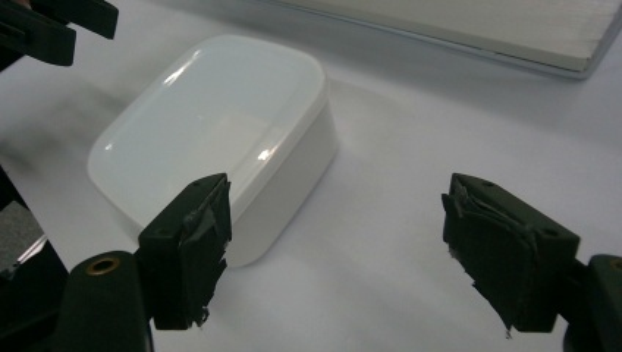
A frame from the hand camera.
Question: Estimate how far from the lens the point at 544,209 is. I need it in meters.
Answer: 0.166

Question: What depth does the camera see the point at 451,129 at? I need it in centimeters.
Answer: 20.4

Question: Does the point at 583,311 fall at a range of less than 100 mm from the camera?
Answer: yep

